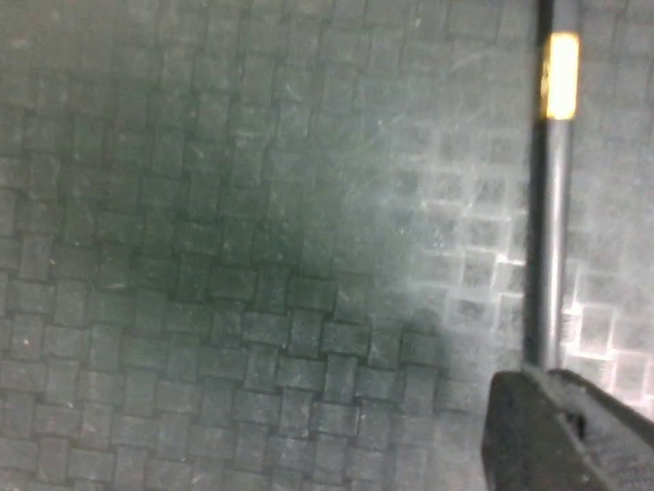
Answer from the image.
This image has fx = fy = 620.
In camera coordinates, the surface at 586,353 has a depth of 161 millimeters.
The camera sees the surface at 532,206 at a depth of 160 millimeters.
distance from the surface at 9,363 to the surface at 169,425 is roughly 46 millimeters
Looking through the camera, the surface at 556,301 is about 160 millimeters away.
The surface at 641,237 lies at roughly 160 millimeters from the camera.
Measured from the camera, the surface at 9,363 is 164 millimeters away.
